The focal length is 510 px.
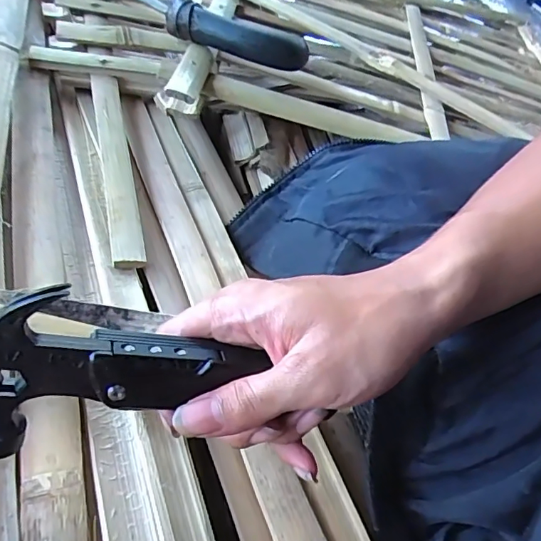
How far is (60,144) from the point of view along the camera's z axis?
429 millimetres

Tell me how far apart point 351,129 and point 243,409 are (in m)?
0.348

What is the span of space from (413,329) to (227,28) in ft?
1.165

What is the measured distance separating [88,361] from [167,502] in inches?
3.82

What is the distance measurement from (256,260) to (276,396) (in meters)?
0.208

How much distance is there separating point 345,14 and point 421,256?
1.730 feet

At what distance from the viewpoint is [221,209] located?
44.2 cm

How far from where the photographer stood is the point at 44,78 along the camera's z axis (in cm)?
45.0

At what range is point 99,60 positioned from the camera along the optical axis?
46.8cm

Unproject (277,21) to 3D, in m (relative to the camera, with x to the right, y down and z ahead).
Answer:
(0.008, -0.288, 0.585)

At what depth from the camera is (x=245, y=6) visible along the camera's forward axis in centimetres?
58.1

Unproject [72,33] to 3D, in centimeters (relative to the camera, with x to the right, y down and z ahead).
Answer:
(-19.1, -22.8, 48.6)

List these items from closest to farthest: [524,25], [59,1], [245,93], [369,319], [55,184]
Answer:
[369,319] → [55,184] → [245,93] → [59,1] → [524,25]

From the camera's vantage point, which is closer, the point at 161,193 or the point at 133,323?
the point at 133,323

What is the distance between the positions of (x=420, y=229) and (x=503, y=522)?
0.580 ft

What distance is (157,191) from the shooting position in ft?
1.380

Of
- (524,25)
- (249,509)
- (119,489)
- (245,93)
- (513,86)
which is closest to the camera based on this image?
(119,489)

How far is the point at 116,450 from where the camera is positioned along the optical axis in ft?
0.892

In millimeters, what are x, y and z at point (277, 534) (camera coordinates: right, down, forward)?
(4, 145, 279)

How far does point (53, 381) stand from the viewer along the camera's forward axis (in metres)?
0.202

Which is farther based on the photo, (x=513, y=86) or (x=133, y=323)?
(x=513, y=86)

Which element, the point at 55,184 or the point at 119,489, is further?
the point at 55,184

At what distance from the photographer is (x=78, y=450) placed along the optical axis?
258mm
